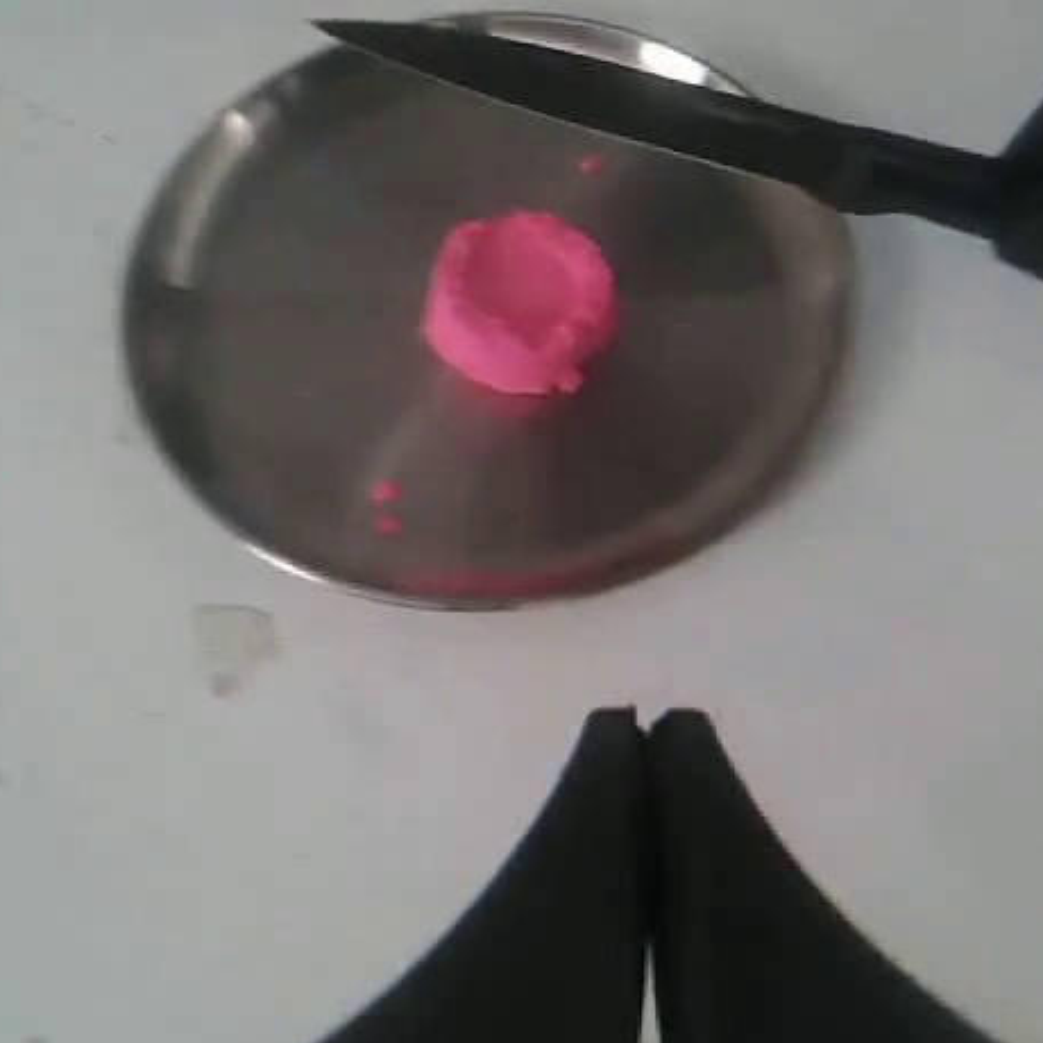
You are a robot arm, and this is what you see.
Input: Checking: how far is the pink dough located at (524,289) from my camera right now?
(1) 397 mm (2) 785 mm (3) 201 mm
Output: (1)
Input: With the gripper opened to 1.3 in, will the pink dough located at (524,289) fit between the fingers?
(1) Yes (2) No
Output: (2)
